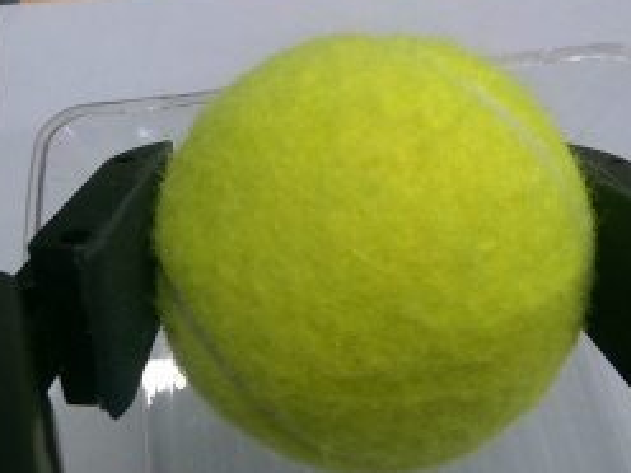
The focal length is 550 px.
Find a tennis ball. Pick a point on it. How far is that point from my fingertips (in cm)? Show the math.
Where the fingertips would meet: at (349, 205), depth ≈ 10.8 cm
Tennis ball: at (372, 225), depth ≈ 7.3 cm
Forward = object depth - fingertip depth = 7.3 - 10.8 = -3.5 cm
Right of the fingertips ≈ 0.2 cm
Down from the fingertips ≈ 0.4 cm
Total distance = √(forward² + right² + down²) = √((-3.5)² + 0.2² + 0.4²) = 3.5 cm
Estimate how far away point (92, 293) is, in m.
0.076
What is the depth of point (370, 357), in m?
0.076
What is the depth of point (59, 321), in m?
0.077
